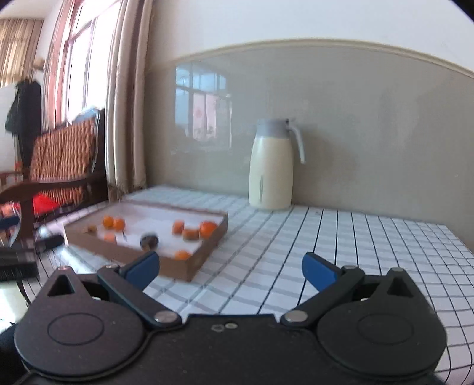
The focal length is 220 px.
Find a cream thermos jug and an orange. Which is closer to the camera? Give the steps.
Cream thermos jug: at (270, 181), depth ≈ 61.7 cm
Orange: at (107, 221), depth ≈ 48.4 cm
Compare the depths: 48.4 < 61.7
Closer to the camera: orange
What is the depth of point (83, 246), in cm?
38.3
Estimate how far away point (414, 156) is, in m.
0.507
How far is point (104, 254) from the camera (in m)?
0.366
